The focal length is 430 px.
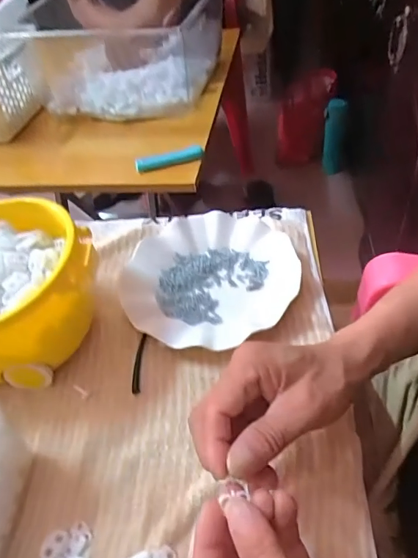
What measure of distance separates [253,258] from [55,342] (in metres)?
0.22

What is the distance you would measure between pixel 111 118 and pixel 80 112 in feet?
0.17

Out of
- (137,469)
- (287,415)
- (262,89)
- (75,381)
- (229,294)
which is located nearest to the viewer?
(287,415)

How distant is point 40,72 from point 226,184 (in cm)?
77.4

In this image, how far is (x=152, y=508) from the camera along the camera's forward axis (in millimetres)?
313

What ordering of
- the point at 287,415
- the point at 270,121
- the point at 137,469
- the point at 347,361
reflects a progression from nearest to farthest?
the point at 287,415 → the point at 347,361 → the point at 137,469 → the point at 270,121

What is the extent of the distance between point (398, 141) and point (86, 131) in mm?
1169

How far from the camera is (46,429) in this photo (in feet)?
1.21

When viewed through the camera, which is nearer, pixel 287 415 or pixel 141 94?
pixel 287 415

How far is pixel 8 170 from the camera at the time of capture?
76.8cm

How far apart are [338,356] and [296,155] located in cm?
125.5

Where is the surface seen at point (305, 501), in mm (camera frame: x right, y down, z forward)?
(69, 160, 292)

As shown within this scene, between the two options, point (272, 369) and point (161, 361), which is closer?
point (272, 369)

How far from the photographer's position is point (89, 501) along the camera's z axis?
12.77 inches

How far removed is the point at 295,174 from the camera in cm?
150.1

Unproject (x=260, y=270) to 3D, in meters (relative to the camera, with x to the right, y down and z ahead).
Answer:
(0.056, -0.008, 0.456)

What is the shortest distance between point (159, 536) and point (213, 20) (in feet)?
2.75

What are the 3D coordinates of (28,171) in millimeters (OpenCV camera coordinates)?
(-307, -181, 768)

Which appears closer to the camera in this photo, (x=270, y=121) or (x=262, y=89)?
(x=270, y=121)

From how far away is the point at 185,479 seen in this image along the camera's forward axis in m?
0.33

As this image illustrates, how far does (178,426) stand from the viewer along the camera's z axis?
355 millimetres

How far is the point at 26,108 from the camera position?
0.75m

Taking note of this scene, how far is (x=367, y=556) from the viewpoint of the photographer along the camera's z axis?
274 millimetres
